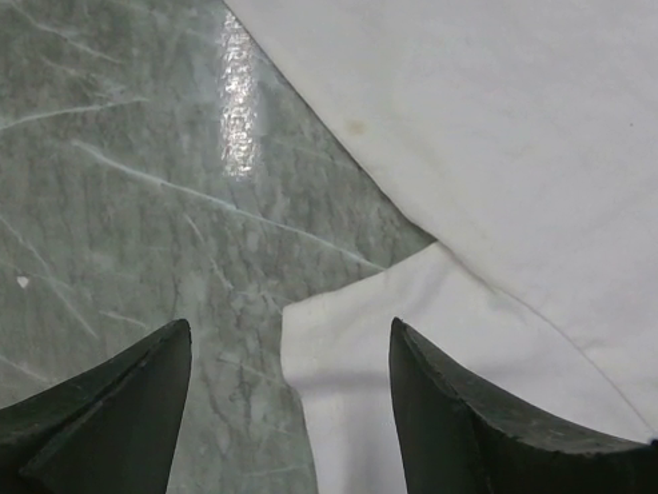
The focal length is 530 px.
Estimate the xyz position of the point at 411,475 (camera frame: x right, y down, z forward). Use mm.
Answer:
(18, 50, 114)

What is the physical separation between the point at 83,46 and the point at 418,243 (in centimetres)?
20.8

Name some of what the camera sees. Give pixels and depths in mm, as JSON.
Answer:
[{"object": "cream cloth", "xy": [535, 112], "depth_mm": 251}]

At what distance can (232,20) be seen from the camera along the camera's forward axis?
27.2cm

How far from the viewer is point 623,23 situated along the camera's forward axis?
247 millimetres

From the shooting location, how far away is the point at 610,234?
0.25 meters

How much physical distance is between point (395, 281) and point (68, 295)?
17.7 centimetres

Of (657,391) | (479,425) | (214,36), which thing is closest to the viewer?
(479,425)

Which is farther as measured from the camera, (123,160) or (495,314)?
(123,160)

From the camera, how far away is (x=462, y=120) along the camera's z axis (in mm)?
255

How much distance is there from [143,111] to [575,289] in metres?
0.23

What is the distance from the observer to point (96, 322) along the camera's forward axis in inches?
10.95

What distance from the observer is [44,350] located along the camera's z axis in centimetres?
28.2

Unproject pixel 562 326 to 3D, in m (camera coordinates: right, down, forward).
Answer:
(0.109, 0.037, 0.249)

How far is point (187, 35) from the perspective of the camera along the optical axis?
27.5 centimetres

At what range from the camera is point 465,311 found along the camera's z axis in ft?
0.83

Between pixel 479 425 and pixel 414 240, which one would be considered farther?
pixel 414 240

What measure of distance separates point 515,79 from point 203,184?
0.16 meters
